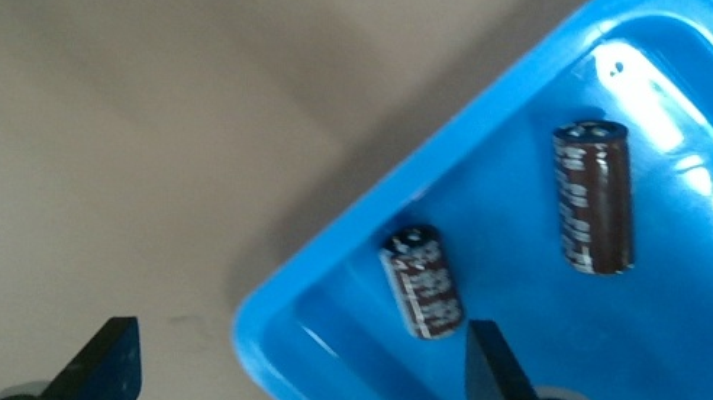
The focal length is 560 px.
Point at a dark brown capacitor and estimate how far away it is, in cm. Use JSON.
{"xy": [591, 152], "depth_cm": 22.3}
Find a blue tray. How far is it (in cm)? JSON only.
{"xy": [686, 335], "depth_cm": 27.1}
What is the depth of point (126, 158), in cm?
29.3
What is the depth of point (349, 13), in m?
0.253
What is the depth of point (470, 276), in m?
0.280
